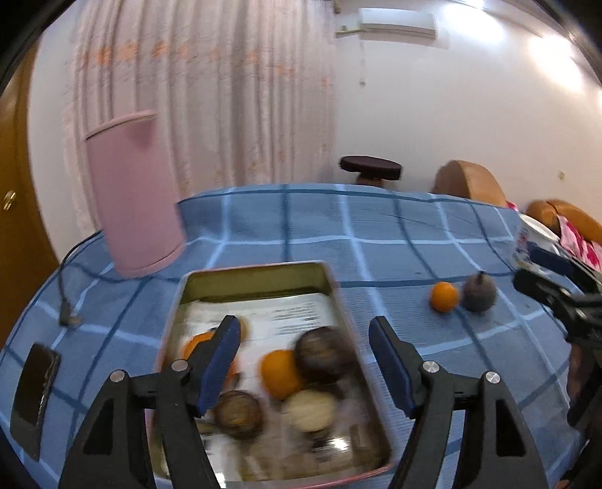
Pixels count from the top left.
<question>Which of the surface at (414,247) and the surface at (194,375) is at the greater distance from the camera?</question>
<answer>Of the surface at (414,247) and the surface at (194,375), the more distant from the viewpoint is the surface at (414,247).</answer>
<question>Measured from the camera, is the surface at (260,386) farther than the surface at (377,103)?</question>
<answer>no</answer>
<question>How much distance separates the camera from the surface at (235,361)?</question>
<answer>The camera depth at the surface at (235,361) is 7.4 inches.</answer>
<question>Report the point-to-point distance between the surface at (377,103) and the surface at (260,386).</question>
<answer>The distance separating the surface at (377,103) and the surface at (260,386) is roughly 105.8 inches.</answer>
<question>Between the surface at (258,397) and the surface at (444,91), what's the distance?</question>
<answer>The distance separating the surface at (258,397) and the surface at (444,91) is roughly 108.7 inches.</answer>
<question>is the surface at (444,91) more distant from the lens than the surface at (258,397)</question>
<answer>yes</answer>
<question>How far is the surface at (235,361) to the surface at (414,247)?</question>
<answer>A straight line from the surface at (235,361) to the surface at (414,247) would be 12.6 inches long.</answer>
